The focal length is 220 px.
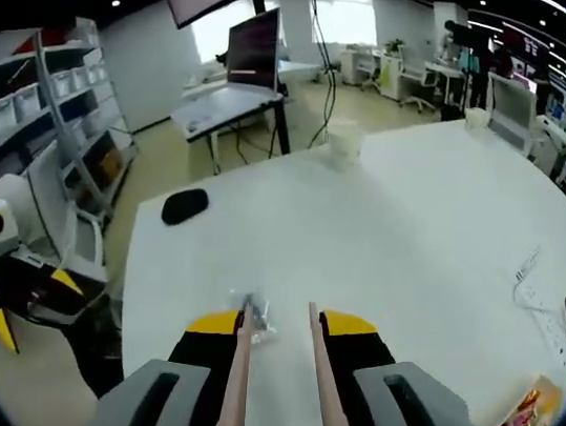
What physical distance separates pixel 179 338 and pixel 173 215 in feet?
0.749

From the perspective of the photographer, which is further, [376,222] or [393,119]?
[393,119]

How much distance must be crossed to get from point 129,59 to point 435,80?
5137 millimetres

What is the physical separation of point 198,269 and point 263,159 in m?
1.810

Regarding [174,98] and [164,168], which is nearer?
[164,168]

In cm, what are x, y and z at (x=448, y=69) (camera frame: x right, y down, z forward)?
(255.1, -217.1, 215.7)

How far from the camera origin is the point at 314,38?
141.12 inches

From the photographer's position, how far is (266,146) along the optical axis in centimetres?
221.1

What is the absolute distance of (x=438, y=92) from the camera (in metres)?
2.752

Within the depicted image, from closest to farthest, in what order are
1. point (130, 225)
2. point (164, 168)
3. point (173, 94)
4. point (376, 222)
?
point (376, 222) → point (130, 225) → point (164, 168) → point (173, 94)

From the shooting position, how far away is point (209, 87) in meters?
1.559

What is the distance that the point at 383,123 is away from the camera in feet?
7.958

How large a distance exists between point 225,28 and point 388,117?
317.7 cm

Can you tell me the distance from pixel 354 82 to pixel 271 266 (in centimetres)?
458.0

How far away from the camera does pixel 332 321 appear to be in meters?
0.097

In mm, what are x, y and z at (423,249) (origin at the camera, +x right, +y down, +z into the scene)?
(206, 55, 278)

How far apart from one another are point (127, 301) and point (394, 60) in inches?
156.34

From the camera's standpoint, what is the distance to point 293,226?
1.140 feet

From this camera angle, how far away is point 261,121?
269.8cm

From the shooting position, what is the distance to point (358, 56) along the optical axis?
10.972ft

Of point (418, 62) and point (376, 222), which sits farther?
point (418, 62)

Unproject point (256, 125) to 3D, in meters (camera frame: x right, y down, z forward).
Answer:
(-0.335, -1.112, 2.683)

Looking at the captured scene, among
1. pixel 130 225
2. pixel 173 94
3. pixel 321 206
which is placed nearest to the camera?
pixel 321 206
